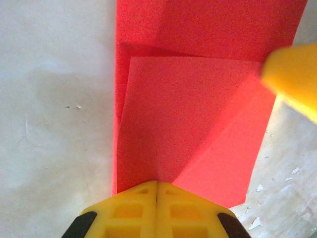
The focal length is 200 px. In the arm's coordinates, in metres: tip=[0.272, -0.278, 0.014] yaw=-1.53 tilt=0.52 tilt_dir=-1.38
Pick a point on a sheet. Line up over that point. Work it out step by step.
Sheet: at (198, 99)
Spot straight below the gripper: (155, 190)
Offset right in the picture: about 0.020 m
Offset up in the picture: about 0.044 m
Picture right, in the arm's axes = (cos(yaw), sin(yaw)) = (cos(-1.53), sin(-1.53)) = (0.041, -0.999)
Picture up, in the arm's axes = (-sin(yaw), cos(yaw)) = (0.999, 0.041)
Move = offset right * picture right + offset up * picture up = 0.020 * (0.041, -0.999) + 0.044 * (0.999, 0.041) = (0.045, -0.018) m
New position = tip + move = (0.272, -0.278) + (0.045, -0.018) = (0.317, -0.296) m
Distance to move = sqrt(0.045^2 + (-0.018)^2) = 0.048 m
Lined up to begin with (within 0.02 m)? 0.048 >= 0.02, so no
